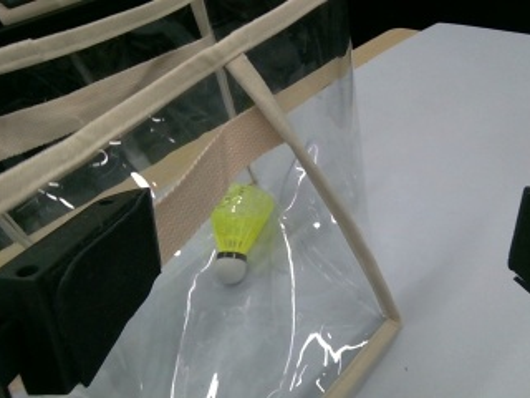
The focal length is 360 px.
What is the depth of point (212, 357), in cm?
26.7
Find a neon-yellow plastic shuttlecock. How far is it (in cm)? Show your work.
Position in the image: (236, 232)
Edge pixels: (213, 223), (254, 240)
Size in the image = √((254 − 213)² + (240 − 223)²) = 44 px
Real size ≈ 4.0 cm
Depth = focal length × real size / size in the image = 360 × 4.0 / 44 = 32.7 cm
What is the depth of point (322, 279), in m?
0.301
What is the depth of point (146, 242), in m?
0.084
